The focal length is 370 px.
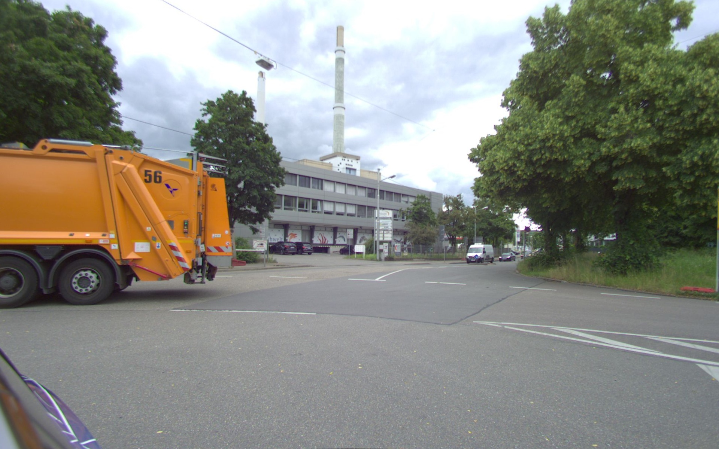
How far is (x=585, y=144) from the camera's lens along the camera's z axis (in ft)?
49.8

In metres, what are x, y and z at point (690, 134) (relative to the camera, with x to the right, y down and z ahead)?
(11.60, -2.96, 12.89)

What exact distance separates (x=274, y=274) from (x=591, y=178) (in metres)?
14.2

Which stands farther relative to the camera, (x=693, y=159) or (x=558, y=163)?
(x=558, y=163)

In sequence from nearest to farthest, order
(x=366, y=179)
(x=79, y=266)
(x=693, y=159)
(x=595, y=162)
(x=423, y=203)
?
1. (x=79, y=266)
2. (x=693, y=159)
3. (x=595, y=162)
4. (x=423, y=203)
5. (x=366, y=179)

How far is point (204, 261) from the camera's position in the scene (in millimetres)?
8600

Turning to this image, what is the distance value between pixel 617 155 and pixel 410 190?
59.4m

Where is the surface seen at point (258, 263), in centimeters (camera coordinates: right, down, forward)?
(-239, 98, 941)

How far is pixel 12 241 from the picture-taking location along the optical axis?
292 inches

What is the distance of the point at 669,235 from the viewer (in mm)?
44156

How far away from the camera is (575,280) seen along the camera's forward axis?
53.9 feet

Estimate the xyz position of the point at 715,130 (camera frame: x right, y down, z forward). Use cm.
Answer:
(1193, -299, 1232)

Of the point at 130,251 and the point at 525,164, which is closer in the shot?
the point at 130,251

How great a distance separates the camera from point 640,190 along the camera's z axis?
14072 mm

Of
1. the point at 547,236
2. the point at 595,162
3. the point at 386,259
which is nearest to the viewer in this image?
the point at 595,162

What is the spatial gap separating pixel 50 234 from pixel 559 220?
26.9 metres

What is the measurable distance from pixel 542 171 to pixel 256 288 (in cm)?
1253

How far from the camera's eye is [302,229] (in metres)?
57.0

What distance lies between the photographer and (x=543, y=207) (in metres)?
23.3

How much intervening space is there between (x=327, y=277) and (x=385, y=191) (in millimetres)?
52964

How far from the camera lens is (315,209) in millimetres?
57722

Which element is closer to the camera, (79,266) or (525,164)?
(79,266)

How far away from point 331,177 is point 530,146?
1717 inches
